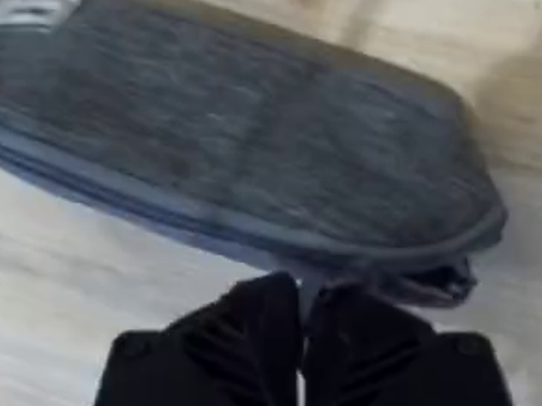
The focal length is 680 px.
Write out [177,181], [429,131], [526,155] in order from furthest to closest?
1. [526,155]
2. [429,131]
3. [177,181]

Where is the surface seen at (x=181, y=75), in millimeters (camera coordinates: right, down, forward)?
(-30, -43, 236)

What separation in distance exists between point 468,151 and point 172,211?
103 mm

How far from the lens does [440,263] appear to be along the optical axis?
0.724ft

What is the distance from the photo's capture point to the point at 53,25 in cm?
25.2

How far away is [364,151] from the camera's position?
0.223m

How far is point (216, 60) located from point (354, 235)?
7.9cm

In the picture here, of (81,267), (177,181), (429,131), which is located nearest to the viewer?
(177,181)

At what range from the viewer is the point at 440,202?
0.734 ft

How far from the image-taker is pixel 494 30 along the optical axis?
248mm

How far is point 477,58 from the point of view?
253 mm

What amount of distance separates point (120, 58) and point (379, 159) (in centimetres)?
9.6

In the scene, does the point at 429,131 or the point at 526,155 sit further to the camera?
the point at 526,155

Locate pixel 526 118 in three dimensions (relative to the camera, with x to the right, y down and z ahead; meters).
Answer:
(0.095, -0.032, 0.253)

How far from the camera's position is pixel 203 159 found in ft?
0.712

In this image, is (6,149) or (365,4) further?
(365,4)

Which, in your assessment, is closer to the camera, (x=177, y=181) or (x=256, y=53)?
(x=177, y=181)

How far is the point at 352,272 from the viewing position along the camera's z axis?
217mm

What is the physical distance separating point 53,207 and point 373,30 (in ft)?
0.592

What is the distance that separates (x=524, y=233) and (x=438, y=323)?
0.177 feet

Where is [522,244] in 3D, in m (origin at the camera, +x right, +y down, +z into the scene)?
(0.100, 0.017, 0.268)

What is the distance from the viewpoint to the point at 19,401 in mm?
396

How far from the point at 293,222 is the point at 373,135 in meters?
0.041
